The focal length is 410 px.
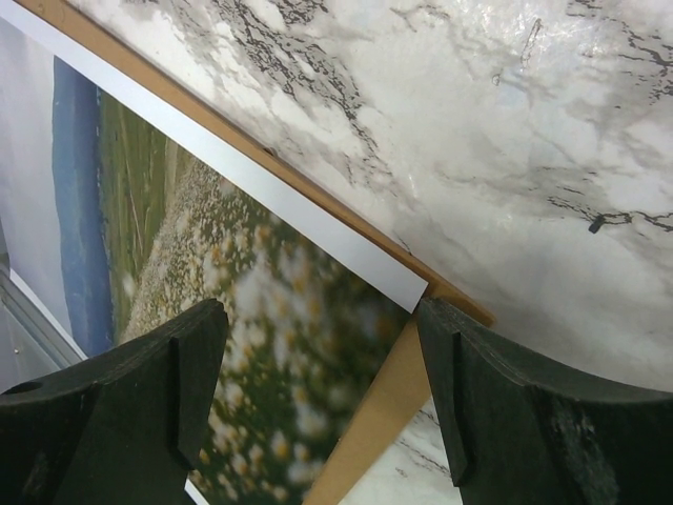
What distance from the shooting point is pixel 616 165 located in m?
0.11

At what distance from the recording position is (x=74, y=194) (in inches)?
11.60

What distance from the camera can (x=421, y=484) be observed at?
0.615 ft

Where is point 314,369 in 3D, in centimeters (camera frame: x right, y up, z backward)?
(-1.2, -5.5, -19.7)

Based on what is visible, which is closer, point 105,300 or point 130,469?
point 130,469

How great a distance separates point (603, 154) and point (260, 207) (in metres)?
0.13

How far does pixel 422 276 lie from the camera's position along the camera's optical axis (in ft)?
0.49

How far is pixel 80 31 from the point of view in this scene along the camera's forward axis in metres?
0.23

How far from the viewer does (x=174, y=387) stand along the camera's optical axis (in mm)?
102

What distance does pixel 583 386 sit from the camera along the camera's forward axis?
2.77 inches

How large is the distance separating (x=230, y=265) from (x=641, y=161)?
6.82 inches

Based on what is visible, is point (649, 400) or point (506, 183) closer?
point (649, 400)

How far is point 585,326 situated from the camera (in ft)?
0.41

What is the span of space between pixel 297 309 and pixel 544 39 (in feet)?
0.46

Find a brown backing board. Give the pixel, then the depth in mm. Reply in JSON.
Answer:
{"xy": [379, 413], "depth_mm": 183}

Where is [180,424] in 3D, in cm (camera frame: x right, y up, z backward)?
(-4.1, -4.4, -10.6)

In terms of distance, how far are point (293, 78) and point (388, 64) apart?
4.2cm

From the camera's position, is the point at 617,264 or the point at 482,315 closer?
the point at 617,264
